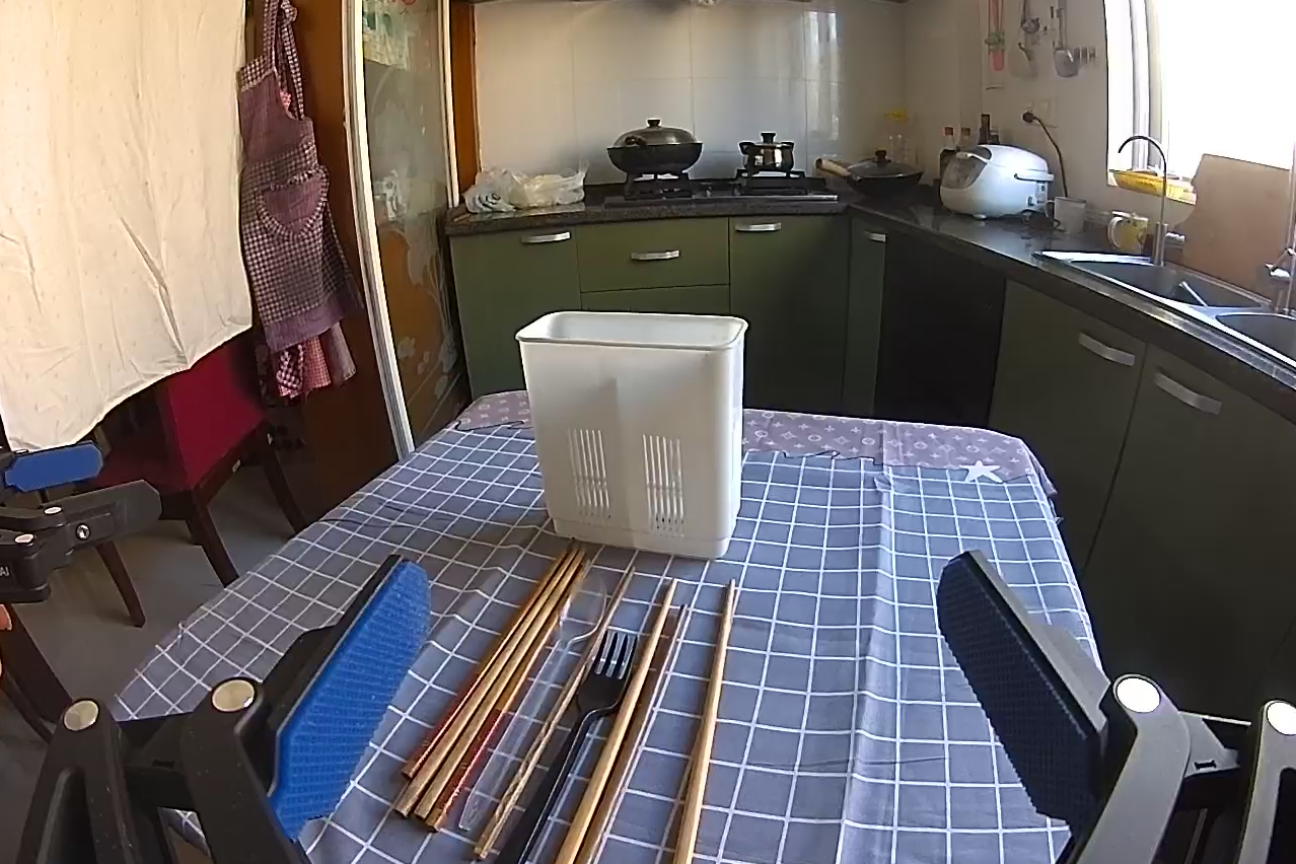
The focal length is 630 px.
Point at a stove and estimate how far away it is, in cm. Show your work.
Position in the image: (750, 183)
Edges: (622, 189), (828, 186)
Span in the image = sqrt((828 - 622)**2 + (189 - 186)**2) = 206 px
Real span ~ 71.3 cm
Distance = focal length * real span / span in the image = 630 * 71.3 / 206 = 218.1 cm
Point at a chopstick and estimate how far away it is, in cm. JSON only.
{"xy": [536, 750], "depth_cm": 27.8}
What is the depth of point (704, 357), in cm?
36.6
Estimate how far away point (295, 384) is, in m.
1.367
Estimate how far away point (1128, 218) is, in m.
1.144
